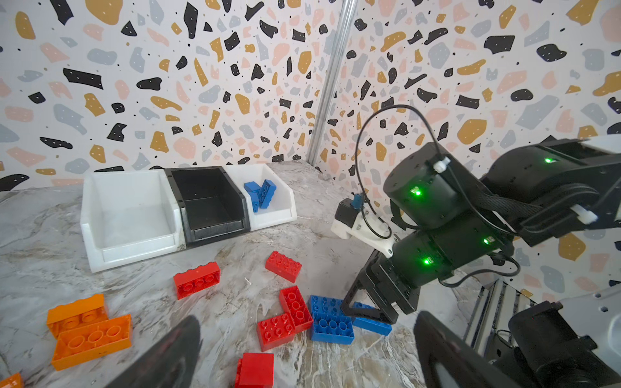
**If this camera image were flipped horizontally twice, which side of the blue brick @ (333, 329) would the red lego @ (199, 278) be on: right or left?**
left

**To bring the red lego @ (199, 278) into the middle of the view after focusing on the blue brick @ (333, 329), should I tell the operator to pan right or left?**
left

